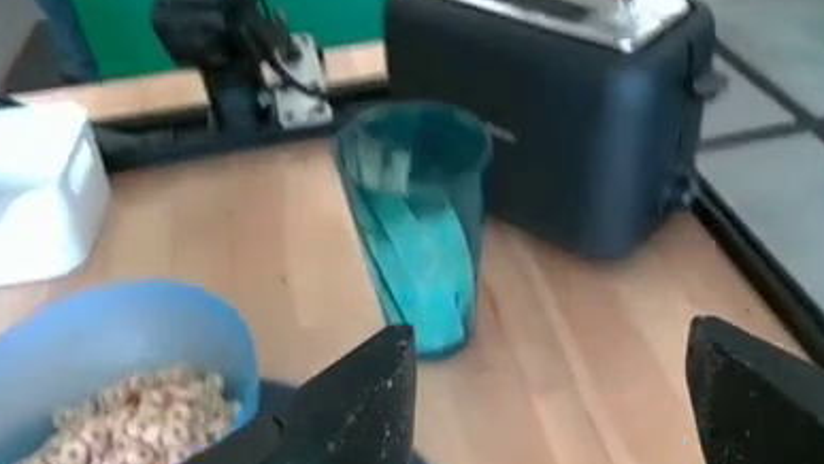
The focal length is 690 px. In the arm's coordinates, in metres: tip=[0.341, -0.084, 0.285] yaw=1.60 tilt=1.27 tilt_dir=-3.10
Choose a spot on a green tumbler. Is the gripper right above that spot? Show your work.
Green tumbler: pixel (420, 216)
Spot straight below the gripper: below the image
Error right in the image ≈ -0.044 m
Error up in the image ≈ 0.231 m
Image right, in the arm's axes = (cos(yaw), sin(yaw)) = (cos(1.60), sin(1.60)) = (-0.029, 1.000)
Image up, in the arm's axes = (-sin(yaw), cos(yaw)) = (-1.000, -0.029)
Move = error right · image right + error up · image up = -0.044 · (-0.029, 1.000) + 0.231 · (-1.000, -0.029) = (-0.230, -0.051) m
New position = tip + move = (0.341, -0.084) + (-0.230, -0.051) = (0.111, -0.135) m
Length of the move = √((-0.230)² + (-0.051)²) = 0.236 m
Lined up (within 0.02 m)? 0.236 ≥ 0.02, so no
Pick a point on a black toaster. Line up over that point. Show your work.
Black toaster: pixel (546, 69)
Spot straight below the gripper: below the image
Error right in the image ≈ 0.032 m
Error up in the image ≈ 0.353 m
Image right, in the arm's axes = (cos(yaw), sin(yaw)) = (cos(1.60), sin(1.60)) = (-0.029, 1.000)
Image up, in the arm's axes = (-sin(yaw), cos(yaw)) = (-1.000, -0.029)
Move = error right · image right + error up · image up = 0.032 · (-0.029, 1.000) + 0.353 · (-1.000, -0.029) = (-0.354, 0.022) m
New position = tip + move = (0.341, -0.084) + (-0.354, 0.022) = (-0.013, -0.062) m
Length of the move = √((-0.354)² + 0.022²) = 0.355 m
Already lined up (within 0.02 m)? 0.355 ≥ 0.02, so no
